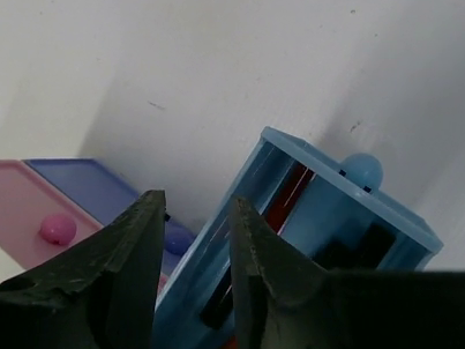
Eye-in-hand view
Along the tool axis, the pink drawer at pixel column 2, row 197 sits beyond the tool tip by 6.1 cm.
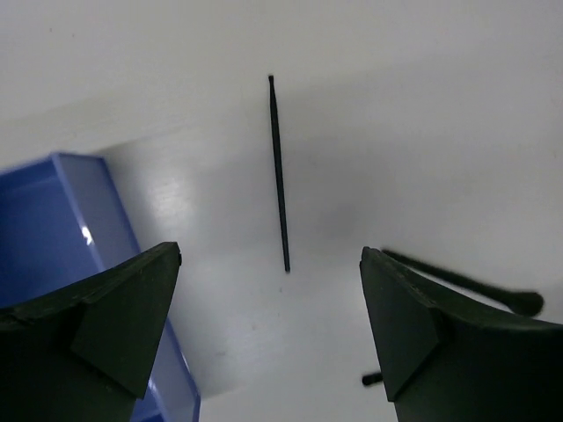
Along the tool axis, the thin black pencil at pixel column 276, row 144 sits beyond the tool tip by 14.6 cm.
